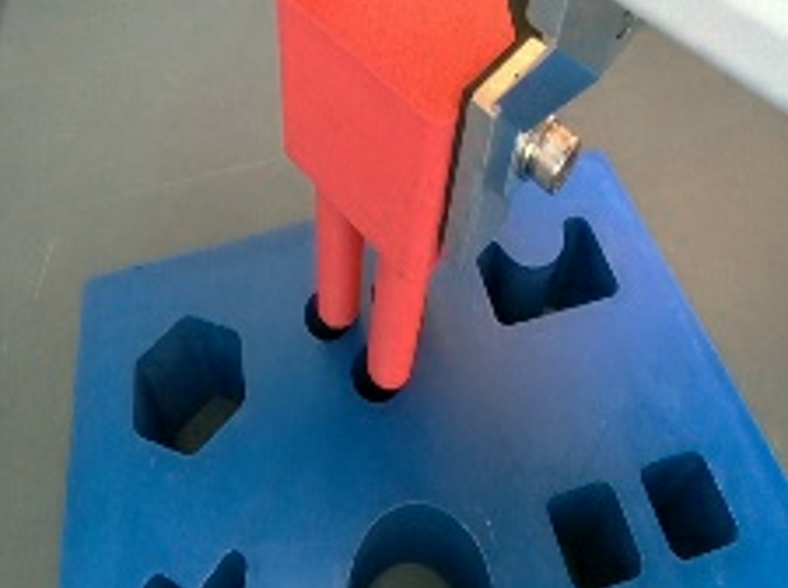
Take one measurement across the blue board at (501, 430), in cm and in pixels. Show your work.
Actual span ≈ 23.4 cm
Edge pixels: (75, 430), (758, 430)
Span in the image = 758 - 75 = 683 px
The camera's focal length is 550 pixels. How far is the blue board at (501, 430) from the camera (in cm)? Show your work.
Depth = focal length * actual span / span in the image = 550 * 23.4 / 683 = 18.8 cm
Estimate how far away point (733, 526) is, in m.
0.170
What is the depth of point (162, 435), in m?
0.227
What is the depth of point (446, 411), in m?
0.190
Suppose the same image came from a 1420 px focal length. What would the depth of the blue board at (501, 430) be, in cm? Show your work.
Depth = focal length * actual span / span in the image = 1420 * 23.4 / 683 = 48.7 cm
